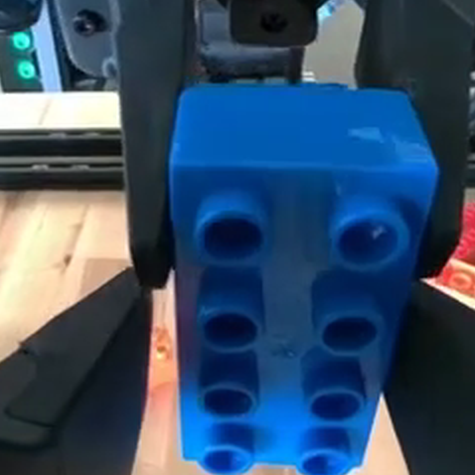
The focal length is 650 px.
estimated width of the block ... 3.1cm
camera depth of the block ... 8.6cm
